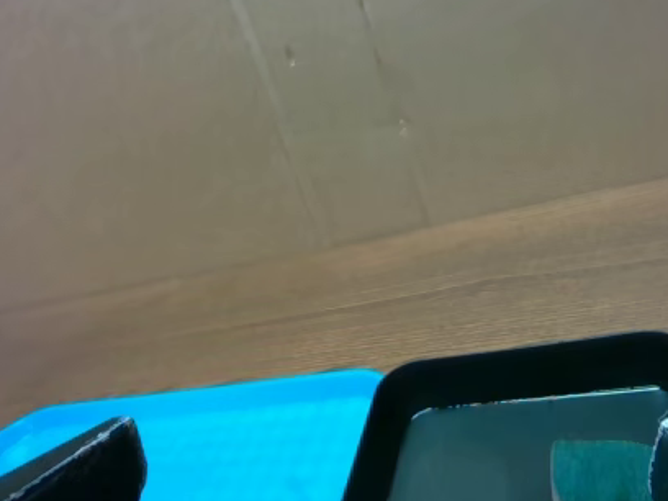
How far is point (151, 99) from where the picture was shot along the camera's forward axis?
69.5cm

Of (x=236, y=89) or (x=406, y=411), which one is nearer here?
(x=406, y=411)

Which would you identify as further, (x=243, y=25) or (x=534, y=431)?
(x=243, y=25)

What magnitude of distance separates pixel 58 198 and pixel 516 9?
68.0 cm

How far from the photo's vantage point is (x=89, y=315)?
80.5 centimetres

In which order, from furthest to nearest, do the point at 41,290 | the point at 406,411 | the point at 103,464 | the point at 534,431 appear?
the point at 41,290
the point at 406,411
the point at 534,431
the point at 103,464

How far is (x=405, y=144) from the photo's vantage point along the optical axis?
61.3 cm

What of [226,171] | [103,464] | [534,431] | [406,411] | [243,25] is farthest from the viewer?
[226,171]

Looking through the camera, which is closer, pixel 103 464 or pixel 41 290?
pixel 103 464

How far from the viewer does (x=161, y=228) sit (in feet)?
2.582

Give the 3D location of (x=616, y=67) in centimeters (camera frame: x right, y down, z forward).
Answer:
(28.4, -18.4, 50.3)

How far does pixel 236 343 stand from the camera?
1.829 feet

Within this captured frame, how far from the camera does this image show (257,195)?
709 mm

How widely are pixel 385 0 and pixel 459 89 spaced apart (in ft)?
0.391

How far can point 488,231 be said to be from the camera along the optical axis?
568 millimetres

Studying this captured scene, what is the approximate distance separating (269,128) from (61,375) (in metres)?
0.377

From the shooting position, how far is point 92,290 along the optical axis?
891 mm

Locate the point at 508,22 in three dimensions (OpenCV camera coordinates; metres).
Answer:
(0.176, -0.231, 0.518)

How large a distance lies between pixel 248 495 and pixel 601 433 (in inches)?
8.94

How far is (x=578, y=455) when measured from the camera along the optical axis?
0.808 feet

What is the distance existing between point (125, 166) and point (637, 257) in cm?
64.4

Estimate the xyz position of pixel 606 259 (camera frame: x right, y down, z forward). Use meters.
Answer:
(0.236, 0.008, 0.436)

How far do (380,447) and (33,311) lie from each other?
2.610 ft
